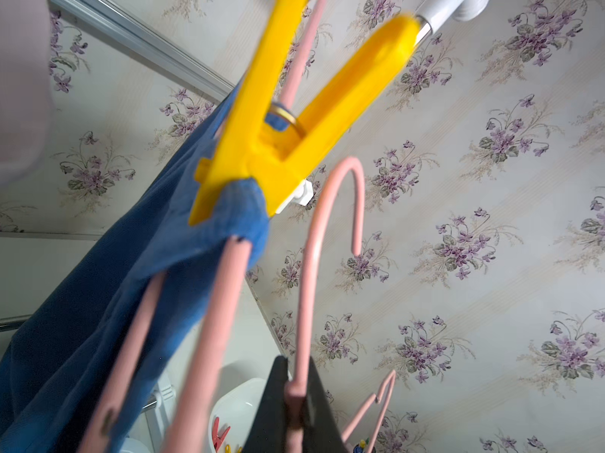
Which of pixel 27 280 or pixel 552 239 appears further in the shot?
pixel 552 239

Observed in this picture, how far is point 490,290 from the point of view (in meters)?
0.525

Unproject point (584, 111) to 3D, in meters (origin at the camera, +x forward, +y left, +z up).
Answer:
(0.472, -0.508, 0.195)

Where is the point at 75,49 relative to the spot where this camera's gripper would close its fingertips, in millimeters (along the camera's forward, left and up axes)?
(231, 301, 271)

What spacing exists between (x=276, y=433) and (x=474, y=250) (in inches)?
23.74

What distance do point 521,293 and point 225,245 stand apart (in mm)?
629

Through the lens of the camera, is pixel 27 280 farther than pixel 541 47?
No

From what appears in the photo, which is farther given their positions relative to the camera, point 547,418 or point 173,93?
point 547,418

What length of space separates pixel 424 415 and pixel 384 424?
0.097 metres

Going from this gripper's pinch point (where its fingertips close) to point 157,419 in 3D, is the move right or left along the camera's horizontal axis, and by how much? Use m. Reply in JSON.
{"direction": "left", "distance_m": 0.214}

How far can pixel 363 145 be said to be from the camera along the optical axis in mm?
677

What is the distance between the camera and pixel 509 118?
52.6cm

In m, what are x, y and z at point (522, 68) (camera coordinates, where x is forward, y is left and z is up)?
(0.519, -0.439, 0.297)

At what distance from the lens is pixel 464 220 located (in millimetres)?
555

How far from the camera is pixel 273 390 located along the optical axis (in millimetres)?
75

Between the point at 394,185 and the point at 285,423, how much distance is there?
2.047ft

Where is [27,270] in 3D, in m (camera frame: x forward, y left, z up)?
(0.399, 0.447, -0.068)

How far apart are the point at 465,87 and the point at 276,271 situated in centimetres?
64.7

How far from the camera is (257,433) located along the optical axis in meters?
0.062

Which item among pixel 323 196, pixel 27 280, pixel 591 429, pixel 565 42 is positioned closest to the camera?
pixel 323 196

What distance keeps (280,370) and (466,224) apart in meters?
0.591

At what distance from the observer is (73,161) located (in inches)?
16.49

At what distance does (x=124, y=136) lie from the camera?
44.1 centimetres

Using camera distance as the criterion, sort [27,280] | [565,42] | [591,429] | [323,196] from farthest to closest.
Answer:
[565,42] → [591,429] → [27,280] → [323,196]

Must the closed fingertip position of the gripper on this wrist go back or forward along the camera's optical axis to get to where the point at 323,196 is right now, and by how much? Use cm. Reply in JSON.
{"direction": "back", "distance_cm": 1.9}

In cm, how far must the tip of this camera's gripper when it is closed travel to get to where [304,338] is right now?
2.3

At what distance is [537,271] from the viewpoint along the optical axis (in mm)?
491
